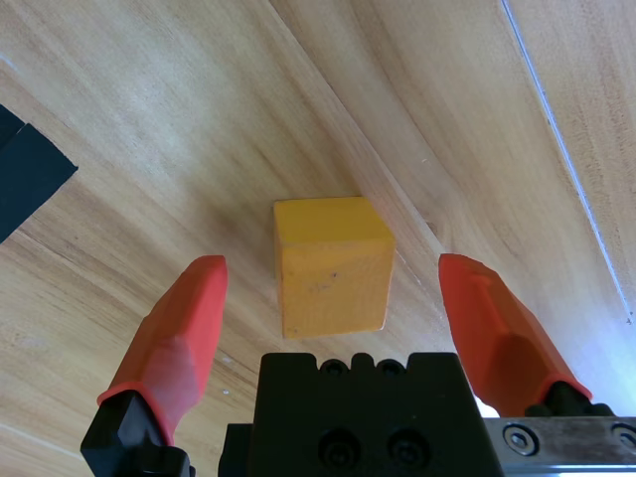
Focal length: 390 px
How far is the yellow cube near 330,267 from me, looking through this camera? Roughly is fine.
Around 13 centimeters.
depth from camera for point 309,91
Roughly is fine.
Around 14 centimeters.
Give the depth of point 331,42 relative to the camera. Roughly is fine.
Around 13 centimeters.
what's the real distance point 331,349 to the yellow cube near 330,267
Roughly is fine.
Around 9 centimeters.
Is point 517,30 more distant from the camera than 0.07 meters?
Yes.
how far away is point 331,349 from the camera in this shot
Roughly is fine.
Around 20 centimeters.
